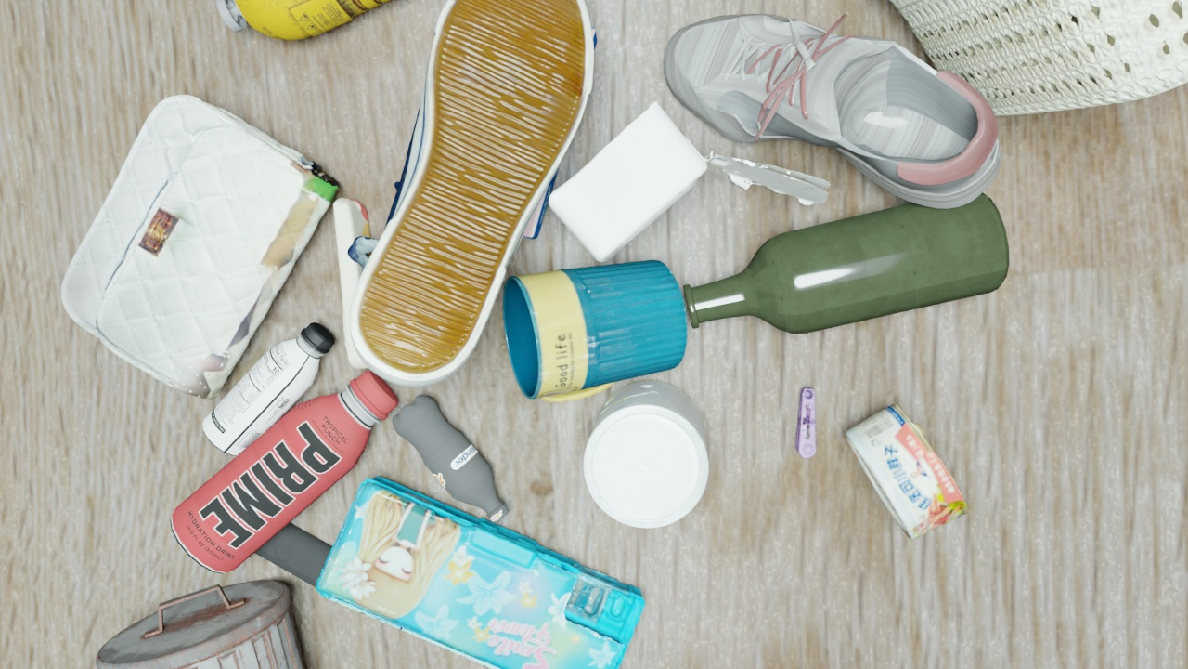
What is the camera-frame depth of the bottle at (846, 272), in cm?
58.1
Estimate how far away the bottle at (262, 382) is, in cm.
63.9
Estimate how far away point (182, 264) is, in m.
0.58
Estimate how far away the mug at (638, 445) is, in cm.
58.5
